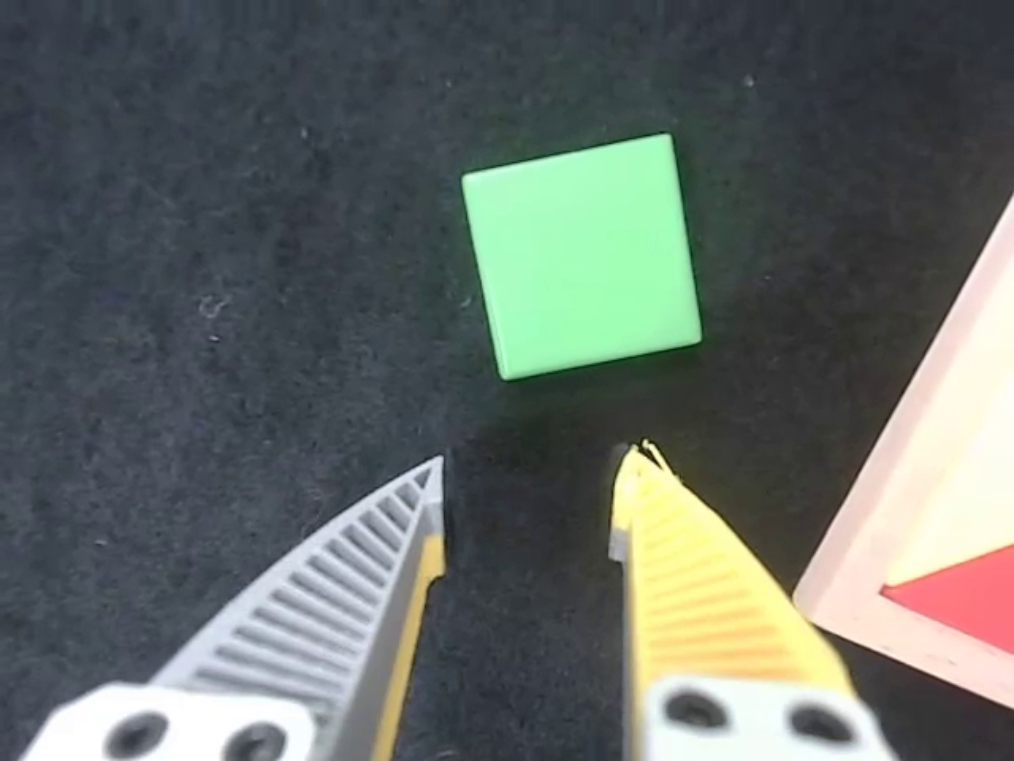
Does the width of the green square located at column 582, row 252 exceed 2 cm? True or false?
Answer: True.
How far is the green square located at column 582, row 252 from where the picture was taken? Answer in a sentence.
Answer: The camera depth at the green square located at column 582, row 252 is 12.0 cm.
